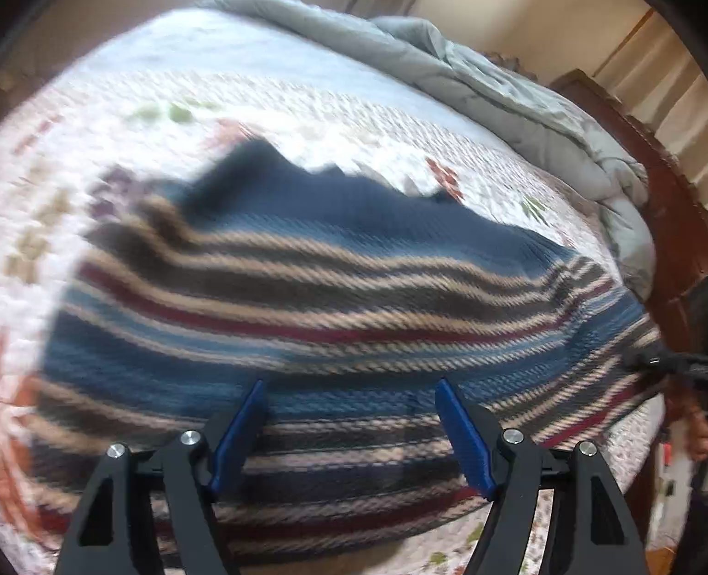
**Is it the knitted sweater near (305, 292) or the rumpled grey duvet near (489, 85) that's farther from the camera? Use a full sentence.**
Depth comparison of the knitted sweater near (305, 292) and the rumpled grey duvet near (489, 85): the farther is the rumpled grey duvet.

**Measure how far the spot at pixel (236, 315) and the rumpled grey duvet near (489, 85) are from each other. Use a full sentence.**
Going straight from the spot at pixel (236, 315) to the rumpled grey duvet near (489, 85) covers 33.7 in.

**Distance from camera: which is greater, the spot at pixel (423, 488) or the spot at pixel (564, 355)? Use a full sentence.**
Between the spot at pixel (423, 488) and the spot at pixel (564, 355), the more distant from the lens is the spot at pixel (564, 355).

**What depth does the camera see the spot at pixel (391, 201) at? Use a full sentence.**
The depth at the spot at pixel (391, 201) is 8.6 in.

